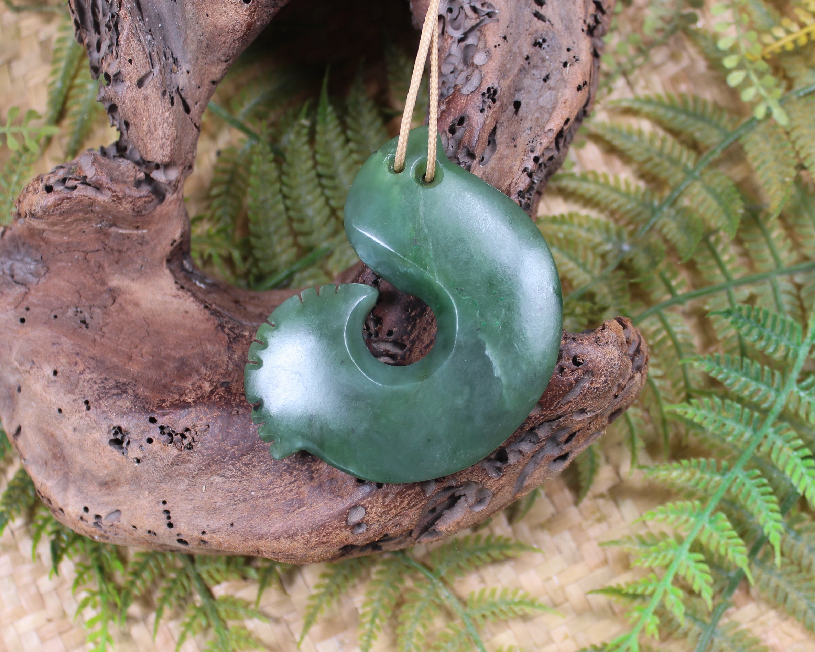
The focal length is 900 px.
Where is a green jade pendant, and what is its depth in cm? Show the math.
Pixel: (468, 346)
Endpoints: (326, 461), (507, 197)
Apparent size = √((507 − 326)² + (461 − 197)²) = 320 px
True size ≈ 5.8 cm
Distance from the camera = focal length × true size ÷ apparent size = 900 × 5.8 ÷ 320 = 16.3 cm
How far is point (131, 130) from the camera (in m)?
0.182
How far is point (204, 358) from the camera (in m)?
0.181
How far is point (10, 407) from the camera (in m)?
0.182
